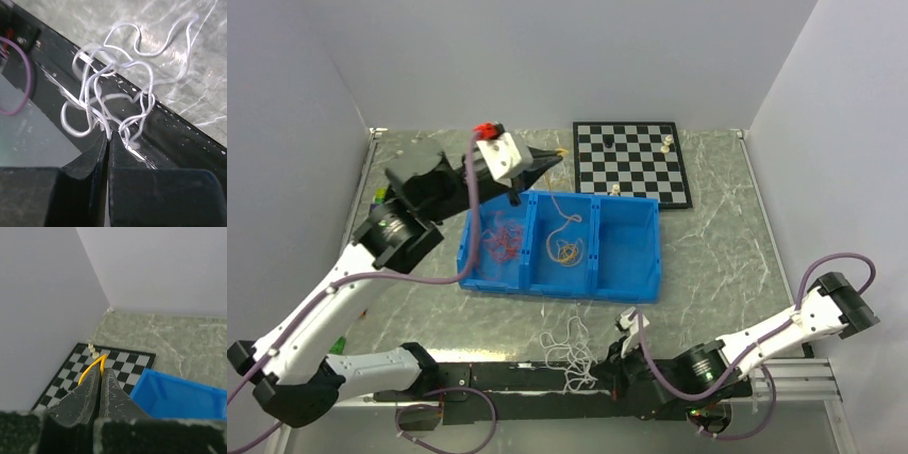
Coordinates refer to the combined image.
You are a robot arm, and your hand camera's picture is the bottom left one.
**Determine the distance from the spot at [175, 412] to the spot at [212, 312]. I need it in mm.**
398 mm

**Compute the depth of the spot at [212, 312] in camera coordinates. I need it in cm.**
82.1 cm

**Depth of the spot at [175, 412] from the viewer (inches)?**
23.7 in

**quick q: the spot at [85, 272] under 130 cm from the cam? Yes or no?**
Yes

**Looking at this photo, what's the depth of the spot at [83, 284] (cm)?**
88.5 cm

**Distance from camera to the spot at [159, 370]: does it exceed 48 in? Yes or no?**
No

